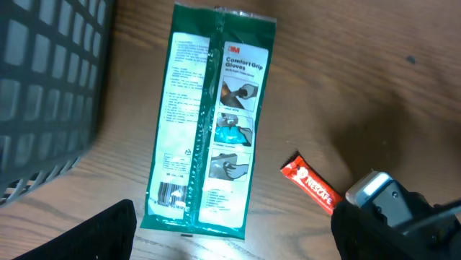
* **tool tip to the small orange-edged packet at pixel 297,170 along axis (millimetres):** 198
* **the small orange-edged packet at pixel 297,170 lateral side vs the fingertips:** right
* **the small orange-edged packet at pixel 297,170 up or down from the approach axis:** down
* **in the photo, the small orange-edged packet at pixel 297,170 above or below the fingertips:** above
